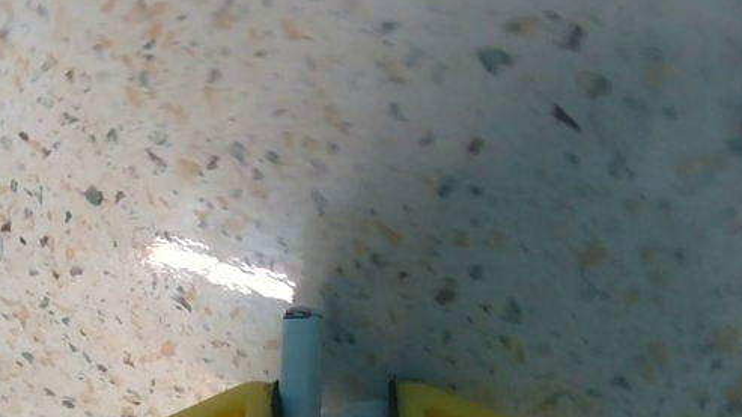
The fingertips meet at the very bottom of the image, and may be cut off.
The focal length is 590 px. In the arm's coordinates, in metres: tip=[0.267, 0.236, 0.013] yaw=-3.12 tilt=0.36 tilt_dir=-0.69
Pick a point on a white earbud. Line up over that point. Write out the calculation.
White earbud: pixel (303, 378)
Where the gripper would land: (336, 414)
Gap right in the image: about -0.002 m
Gap up in the image: about 0.010 m
Image right, in the arm's axes = (cos(yaw), sin(yaw)) = (cos(-3.12), sin(-3.12)) = (-1.000, -0.022)
Image up, in the arm's axes = (-sin(yaw), cos(yaw)) = (0.022, -1.000)
Move = gap right * image right + gap up * image up = -0.002 * (-1.000, -0.022) + 0.010 * (0.022, -1.000) = (0.002, -0.010) m
Goal = tip + move = (0.267, 0.236) + (0.002, -0.010) = (0.269, 0.226) m
Length of the move = sqrt(0.002^2 + (-0.010)^2) = 0.010 m
Lined up to begin with (within 0.02 m)? 0.010 < 0.02, so yes
